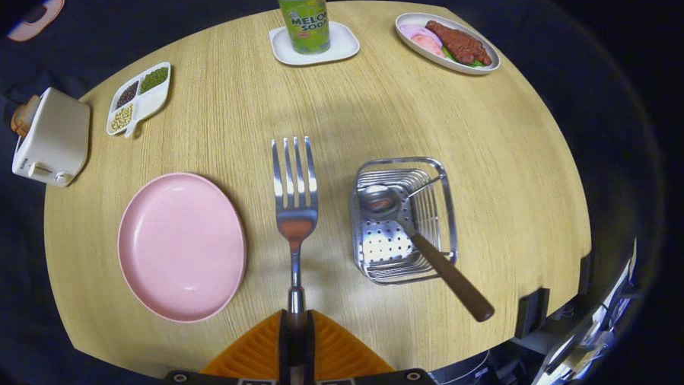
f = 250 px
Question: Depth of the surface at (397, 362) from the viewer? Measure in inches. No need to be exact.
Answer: 9

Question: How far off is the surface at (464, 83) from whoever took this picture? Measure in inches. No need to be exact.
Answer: 13

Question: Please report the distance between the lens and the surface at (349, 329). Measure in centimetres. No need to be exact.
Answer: 24

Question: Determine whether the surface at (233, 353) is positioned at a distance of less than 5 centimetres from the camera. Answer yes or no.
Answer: No

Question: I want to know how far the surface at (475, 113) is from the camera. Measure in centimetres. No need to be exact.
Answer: 31

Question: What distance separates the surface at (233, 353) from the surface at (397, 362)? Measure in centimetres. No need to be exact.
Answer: 25

